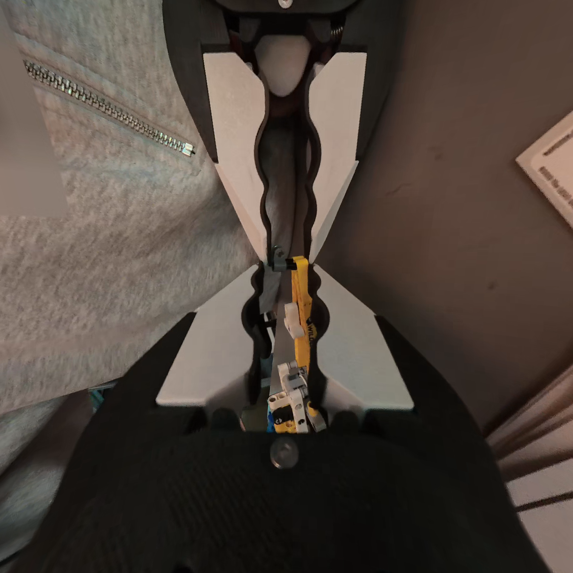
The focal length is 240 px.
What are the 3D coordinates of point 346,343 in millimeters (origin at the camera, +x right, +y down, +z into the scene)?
(20, 19, 81)

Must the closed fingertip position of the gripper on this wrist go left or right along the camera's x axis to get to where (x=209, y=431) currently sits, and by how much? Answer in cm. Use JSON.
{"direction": "left", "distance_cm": 1.7}

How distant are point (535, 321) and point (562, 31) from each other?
0.253 feet

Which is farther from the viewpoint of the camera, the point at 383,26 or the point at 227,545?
the point at 383,26

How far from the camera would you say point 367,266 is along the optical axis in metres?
0.150

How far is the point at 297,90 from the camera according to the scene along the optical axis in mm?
140

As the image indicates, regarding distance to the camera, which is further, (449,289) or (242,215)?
(242,215)

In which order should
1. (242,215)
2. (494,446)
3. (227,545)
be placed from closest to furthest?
(227,545) → (494,446) → (242,215)

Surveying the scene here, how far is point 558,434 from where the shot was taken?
67 mm

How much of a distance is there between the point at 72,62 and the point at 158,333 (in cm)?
16.5

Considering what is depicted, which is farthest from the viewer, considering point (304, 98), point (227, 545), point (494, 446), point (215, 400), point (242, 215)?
point (242, 215)

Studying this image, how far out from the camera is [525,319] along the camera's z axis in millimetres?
76

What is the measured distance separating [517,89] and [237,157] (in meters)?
0.102

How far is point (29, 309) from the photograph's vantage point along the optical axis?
124mm

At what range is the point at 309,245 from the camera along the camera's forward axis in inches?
5.64

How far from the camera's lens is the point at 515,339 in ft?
0.260

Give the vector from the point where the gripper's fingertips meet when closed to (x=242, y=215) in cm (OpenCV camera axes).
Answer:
(-2.4, -2.5, -2.0)

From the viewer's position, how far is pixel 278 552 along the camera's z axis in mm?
38

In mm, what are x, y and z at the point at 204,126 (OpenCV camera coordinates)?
(-37, -73, 109)

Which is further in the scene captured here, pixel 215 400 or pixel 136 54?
pixel 136 54

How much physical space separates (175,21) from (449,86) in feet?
0.352

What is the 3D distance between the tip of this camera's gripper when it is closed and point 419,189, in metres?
0.080

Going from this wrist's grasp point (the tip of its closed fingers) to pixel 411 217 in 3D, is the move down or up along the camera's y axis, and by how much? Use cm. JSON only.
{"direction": "up", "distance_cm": 1.8}

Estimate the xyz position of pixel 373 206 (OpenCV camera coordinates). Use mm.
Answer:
(50, -46, 138)

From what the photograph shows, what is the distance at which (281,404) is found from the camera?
0.193 m

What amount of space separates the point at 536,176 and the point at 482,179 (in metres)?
0.016

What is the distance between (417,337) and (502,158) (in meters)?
0.078
